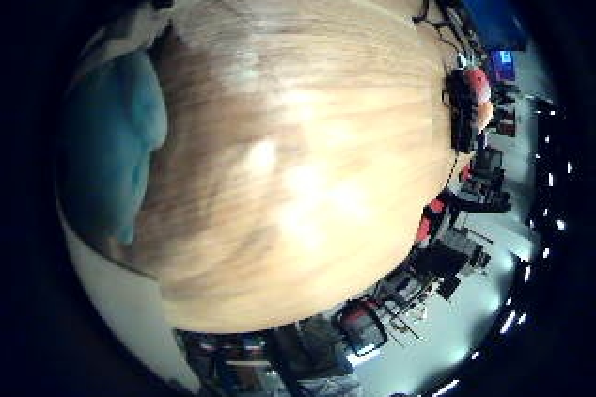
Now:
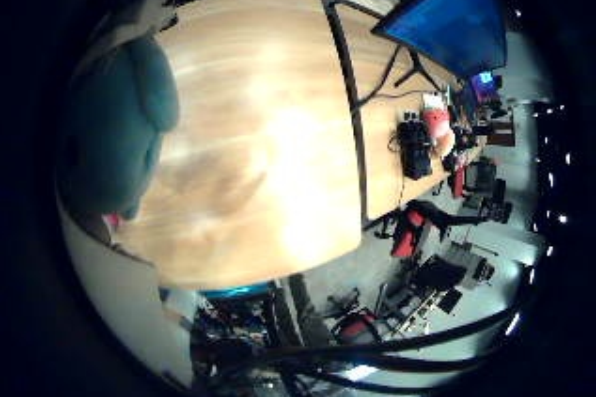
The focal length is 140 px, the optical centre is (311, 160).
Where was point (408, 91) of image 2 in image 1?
[447, 40]
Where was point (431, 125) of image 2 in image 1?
[475, 86]
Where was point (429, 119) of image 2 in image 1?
[473, 79]
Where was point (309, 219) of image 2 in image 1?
[336, 244]
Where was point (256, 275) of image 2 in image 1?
[233, 324]
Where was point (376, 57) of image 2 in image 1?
out of view
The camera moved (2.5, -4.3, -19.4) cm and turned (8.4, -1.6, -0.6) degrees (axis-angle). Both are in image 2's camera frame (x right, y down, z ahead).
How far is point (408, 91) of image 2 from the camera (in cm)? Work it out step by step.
Same point in image 1: (447, 40)
Lens distortion: too large to triangulate
Depth ≈ 42.7 cm
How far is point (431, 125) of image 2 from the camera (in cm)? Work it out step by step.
Same point in image 1: (475, 86)
Lens distortion: too large to triangulate
Depth ≈ 40.3 cm
